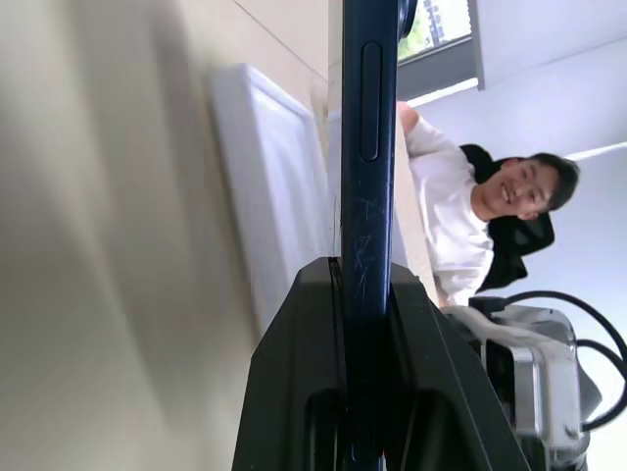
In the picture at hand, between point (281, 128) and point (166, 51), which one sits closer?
point (166, 51)

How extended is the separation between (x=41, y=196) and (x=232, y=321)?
8.8cm

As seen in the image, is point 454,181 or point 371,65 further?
point 454,181

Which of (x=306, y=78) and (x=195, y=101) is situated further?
(x=306, y=78)

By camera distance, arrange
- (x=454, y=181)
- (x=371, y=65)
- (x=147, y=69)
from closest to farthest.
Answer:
(x=371, y=65)
(x=147, y=69)
(x=454, y=181)

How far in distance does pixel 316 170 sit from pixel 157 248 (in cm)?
17.1

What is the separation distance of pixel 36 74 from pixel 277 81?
16.6 cm

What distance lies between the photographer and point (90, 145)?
120 mm

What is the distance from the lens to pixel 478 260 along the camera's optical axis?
43.16 inches

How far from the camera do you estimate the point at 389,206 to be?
70 mm

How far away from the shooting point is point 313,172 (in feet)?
0.922

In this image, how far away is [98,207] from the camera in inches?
4.65

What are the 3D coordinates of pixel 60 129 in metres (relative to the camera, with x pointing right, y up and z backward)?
(-0.076, 0.033, -0.112)

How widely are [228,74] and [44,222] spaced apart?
12.3cm

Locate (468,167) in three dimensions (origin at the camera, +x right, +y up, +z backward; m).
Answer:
(0.434, 0.203, -1.092)

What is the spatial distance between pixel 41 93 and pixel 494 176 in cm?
111.8

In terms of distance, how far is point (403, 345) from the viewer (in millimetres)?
64

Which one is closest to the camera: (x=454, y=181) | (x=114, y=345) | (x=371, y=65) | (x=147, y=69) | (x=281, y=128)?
(x=371, y=65)

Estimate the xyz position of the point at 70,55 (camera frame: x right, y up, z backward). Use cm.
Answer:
(-7.8, 5.8, -12.0)

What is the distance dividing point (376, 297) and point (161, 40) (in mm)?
150

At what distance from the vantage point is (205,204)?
0.165 metres

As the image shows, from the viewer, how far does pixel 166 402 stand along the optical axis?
0.415ft

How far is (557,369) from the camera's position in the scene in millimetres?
168
